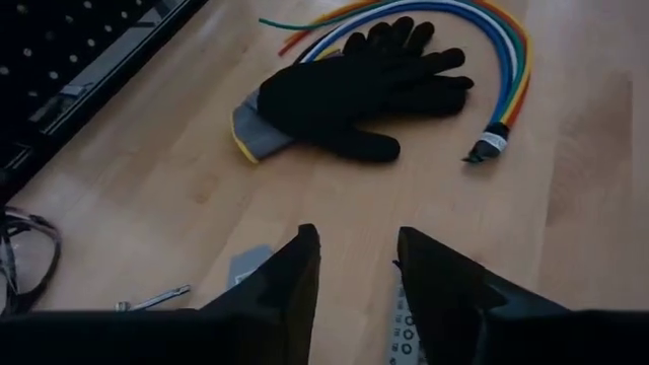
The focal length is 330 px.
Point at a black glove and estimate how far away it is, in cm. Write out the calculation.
Pixel: (326, 94)
Edge pixels: (292, 137), (462, 52)
Apparent size = √((462 - 292)² + (137 - 52)²) = 190 px
Actual size ≈ 16.3 cm
Distance from the camera = focal length · actual size / apparent size = 330 · 16.3 / 190 = 28.3 cm
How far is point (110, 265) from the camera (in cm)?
28.6
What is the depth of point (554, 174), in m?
0.232
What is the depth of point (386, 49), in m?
0.342
